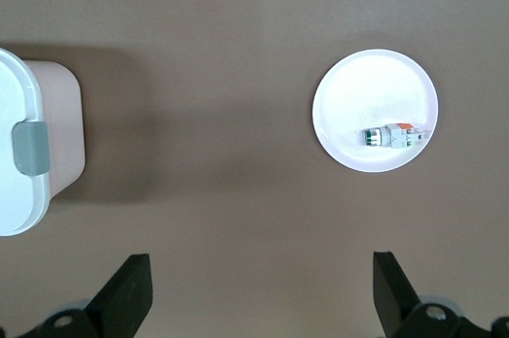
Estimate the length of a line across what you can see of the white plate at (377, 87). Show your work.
True size ≈ 18.6 cm
Edge pixels: (312, 110), (437, 110)
Size in the image = 437 - 312 = 125 px
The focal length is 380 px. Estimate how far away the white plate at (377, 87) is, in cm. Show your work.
Depth = focal length * true size / size in the image = 380 * 18.6 / 125 = 56.5 cm
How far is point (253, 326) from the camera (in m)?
0.651
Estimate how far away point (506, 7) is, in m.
0.541
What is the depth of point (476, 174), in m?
0.587
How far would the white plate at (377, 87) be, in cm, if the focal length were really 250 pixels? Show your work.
Depth = focal length * true size / size in the image = 250 * 18.6 / 125 = 37.2 cm
